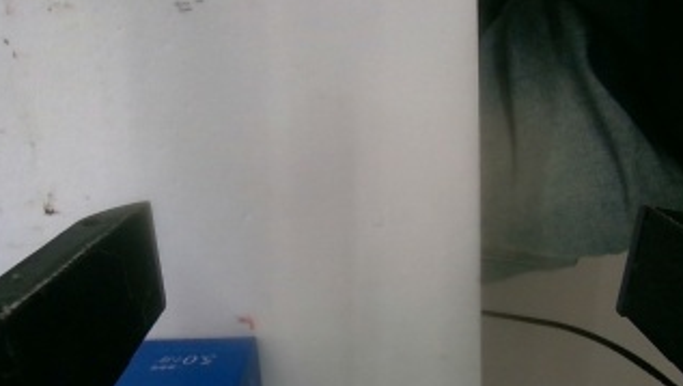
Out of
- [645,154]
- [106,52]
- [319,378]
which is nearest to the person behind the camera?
[106,52]

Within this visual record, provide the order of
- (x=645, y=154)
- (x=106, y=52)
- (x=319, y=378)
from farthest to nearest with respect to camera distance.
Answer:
(x=645, y=154) > (x=319, y=378) > (x=106, y=52)

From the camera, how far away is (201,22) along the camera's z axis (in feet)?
0.859

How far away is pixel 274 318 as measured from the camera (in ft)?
0.951

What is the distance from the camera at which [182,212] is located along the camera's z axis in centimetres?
27.9

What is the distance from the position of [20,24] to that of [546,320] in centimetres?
100.5

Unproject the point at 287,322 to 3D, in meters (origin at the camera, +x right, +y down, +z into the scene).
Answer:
(-0.033, 0.081, 0.290)

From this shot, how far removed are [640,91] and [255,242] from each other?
29.0 centimetres

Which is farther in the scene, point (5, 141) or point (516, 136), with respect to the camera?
point (516, 136)

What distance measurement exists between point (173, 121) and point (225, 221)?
6.5 centimetres

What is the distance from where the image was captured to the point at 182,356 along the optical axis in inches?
10.56

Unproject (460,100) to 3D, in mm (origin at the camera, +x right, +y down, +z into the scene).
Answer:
(68, -53, 267)

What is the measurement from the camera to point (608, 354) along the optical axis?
996mm

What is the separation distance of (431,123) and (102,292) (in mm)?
222

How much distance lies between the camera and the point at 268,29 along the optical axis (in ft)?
0.860

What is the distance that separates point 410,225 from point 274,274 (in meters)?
0.088

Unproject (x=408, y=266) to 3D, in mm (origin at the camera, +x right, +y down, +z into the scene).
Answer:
(41, 45, 284)

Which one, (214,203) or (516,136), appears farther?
(516,136)

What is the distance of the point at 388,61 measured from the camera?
26.4cm

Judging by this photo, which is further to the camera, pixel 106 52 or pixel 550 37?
pixel 550 37

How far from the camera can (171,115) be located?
0.270 metres

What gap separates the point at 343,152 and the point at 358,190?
2.4cm

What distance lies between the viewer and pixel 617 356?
0.998 meters
